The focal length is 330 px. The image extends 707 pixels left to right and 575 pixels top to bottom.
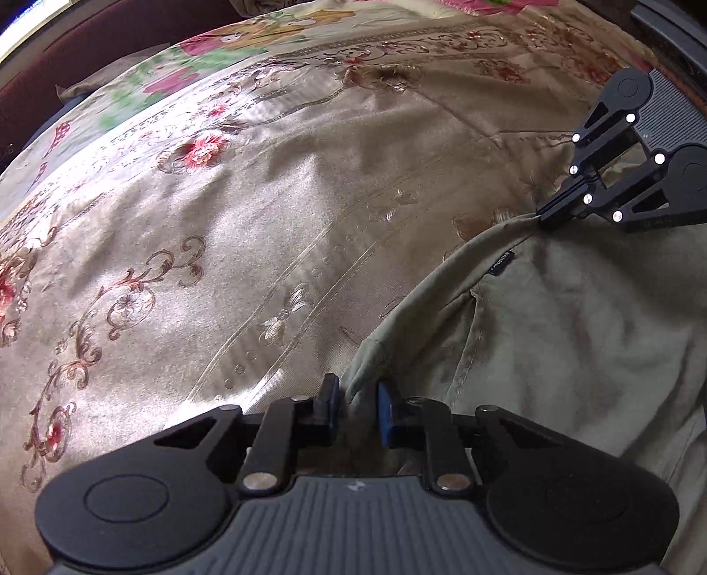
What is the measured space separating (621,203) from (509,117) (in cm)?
17.6

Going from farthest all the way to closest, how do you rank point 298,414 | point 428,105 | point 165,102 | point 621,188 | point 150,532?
1. point 165,102
2. point 428,105
3. point 621,188
4. point 298,414
5. point 150,532

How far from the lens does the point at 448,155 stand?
9.27 inches

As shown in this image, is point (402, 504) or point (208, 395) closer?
point (402, 504)

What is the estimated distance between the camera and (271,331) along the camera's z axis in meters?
0.170

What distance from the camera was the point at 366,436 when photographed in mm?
134

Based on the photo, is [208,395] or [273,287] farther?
[273,287]

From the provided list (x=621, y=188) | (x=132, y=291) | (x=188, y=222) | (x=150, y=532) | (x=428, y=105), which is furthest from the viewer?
(x=428, y=105)

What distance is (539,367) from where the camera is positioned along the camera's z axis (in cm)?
15.3

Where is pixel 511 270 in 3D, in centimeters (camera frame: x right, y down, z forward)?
(9.3, -2.2, 18.2)

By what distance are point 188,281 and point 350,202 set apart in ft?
0.386

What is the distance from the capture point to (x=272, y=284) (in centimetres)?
18.5

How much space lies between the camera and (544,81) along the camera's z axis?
340 mm

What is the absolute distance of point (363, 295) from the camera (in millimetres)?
181

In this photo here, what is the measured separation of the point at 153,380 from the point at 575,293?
0.257 meters

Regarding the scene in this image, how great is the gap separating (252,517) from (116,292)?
0.206 metres

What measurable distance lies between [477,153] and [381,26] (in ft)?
1.387

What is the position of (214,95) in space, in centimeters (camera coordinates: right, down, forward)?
(-17.8, -26.4, 32.1)

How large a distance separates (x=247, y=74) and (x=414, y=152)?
286mm

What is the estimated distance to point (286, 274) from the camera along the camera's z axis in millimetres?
188

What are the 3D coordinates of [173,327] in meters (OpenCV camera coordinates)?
(-0.106, 0.012, 0.171)

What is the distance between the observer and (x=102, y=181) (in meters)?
0.252

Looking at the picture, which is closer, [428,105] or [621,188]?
[621,188]
